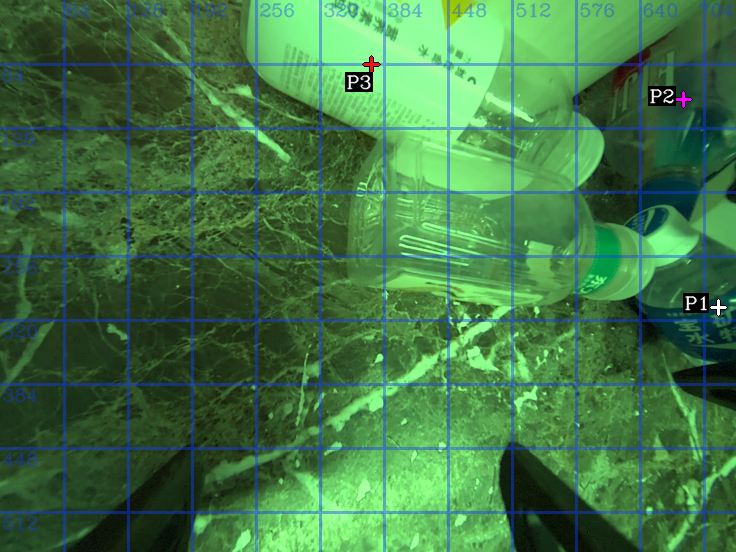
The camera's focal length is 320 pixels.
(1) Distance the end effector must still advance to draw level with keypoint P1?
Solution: Approximately 9.3cm.
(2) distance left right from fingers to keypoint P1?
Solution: 21.4cm right.
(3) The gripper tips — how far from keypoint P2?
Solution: Approximately 28.0cm.
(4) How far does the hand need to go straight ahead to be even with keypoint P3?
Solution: Approximately 9.0cm.
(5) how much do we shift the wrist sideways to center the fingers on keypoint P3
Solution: 1.1cm right.
